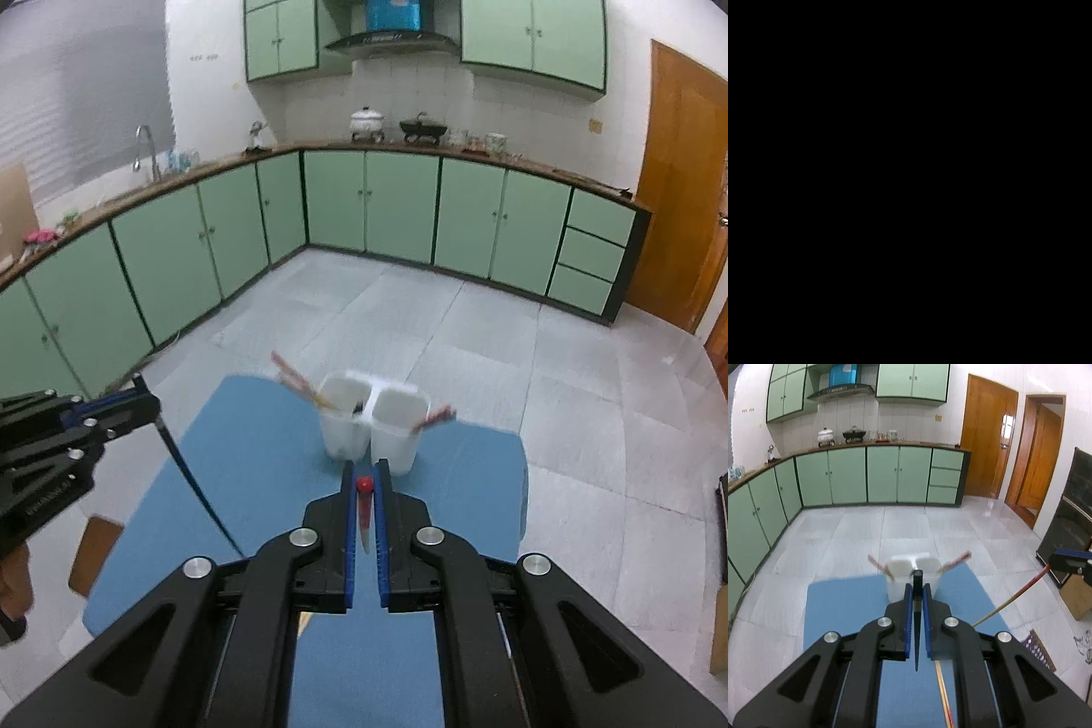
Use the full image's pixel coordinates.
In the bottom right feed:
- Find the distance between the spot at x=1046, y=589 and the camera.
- About 1128 mm from the camera.
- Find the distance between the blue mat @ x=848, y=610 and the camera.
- About 449 mm from the camera.
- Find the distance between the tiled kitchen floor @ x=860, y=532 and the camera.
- About 1642 mm from the camera.
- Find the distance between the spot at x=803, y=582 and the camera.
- About 1101 mm from the camera.
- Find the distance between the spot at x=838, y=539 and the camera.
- About 1533 mm from the camera.
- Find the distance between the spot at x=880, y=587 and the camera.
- About 521 mm from the camera.
